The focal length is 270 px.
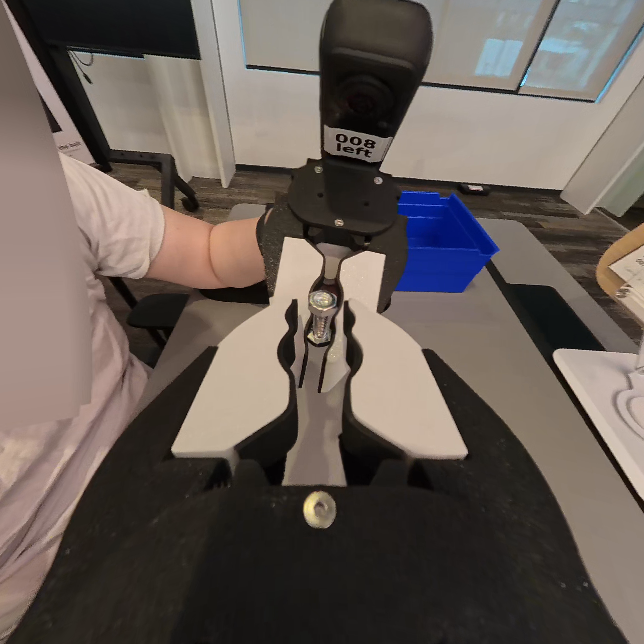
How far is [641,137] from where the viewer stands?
7.114 ft

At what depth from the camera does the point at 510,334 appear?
0.451 m

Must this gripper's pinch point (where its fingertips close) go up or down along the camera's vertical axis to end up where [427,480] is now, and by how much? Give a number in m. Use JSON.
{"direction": "down", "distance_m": 0.044}

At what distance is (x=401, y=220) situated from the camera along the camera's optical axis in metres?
0.178

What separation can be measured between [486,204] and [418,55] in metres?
3.083

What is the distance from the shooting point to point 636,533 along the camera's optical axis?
0.911 ft

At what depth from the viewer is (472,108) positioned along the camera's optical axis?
7.632 feet

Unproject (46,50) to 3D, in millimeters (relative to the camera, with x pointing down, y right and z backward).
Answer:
(-475, -482, -473)

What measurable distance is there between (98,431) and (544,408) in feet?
1.853

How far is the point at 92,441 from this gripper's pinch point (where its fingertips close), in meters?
0.340

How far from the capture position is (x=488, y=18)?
1.990 meters

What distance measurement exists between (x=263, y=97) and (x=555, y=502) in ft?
9.724

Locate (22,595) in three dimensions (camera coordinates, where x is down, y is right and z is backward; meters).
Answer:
(0.263, -0.288, -0.259)

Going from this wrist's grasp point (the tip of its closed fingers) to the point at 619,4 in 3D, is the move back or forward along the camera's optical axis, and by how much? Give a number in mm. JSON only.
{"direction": "forward", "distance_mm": 1794}

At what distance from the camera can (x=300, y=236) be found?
17.1cm

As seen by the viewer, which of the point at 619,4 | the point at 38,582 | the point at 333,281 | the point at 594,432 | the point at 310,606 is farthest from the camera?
the point at 619,4

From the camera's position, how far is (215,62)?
200.9 cm

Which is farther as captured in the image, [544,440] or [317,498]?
[544,440]

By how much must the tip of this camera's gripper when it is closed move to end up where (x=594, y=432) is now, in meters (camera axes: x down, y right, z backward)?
(0.153, 0.354, -0.207)

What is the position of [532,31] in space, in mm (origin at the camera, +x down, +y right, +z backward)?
(-2190, 1588, -2036)

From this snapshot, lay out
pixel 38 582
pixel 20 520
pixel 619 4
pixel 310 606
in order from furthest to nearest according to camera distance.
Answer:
pixel 619 4, pixel 38 582, pixel 20 520, pixel 310 606

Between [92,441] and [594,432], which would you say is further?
[594,432]

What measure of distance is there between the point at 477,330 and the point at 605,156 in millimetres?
3366

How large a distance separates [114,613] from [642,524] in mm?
474

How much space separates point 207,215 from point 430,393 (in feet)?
7.642

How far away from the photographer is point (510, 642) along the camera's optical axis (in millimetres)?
36

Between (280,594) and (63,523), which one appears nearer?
(280,594)
